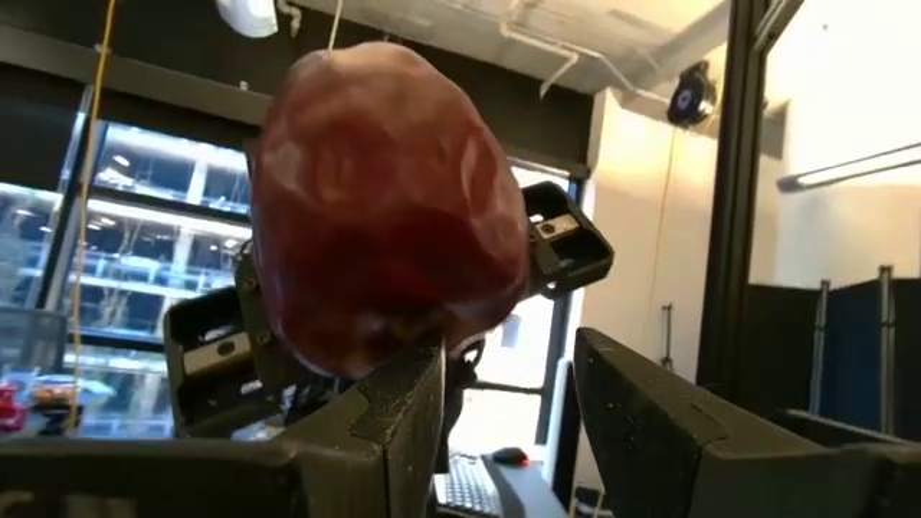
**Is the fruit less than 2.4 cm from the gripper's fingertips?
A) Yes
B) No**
B

